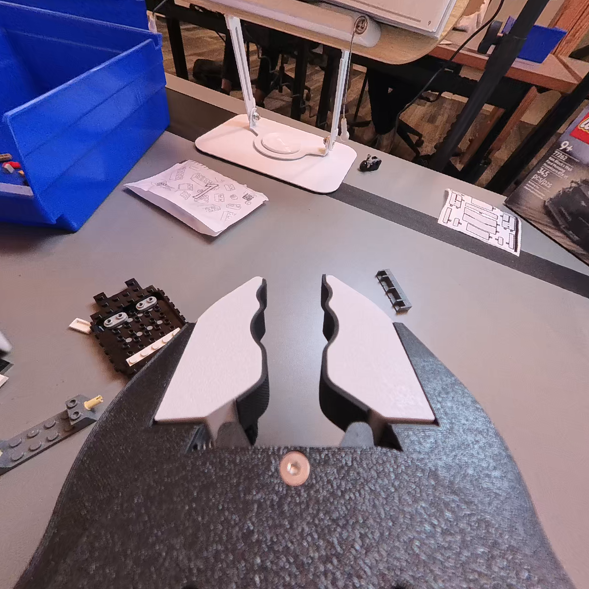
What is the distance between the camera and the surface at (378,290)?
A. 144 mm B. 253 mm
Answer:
B
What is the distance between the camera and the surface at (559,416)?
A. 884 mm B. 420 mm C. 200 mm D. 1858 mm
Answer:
C
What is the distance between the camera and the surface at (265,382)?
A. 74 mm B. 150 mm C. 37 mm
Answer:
A
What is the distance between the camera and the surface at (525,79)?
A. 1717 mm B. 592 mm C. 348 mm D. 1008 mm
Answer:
D
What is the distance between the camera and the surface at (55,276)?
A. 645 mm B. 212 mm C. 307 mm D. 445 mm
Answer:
B
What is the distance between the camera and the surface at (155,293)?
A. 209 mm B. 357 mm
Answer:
A
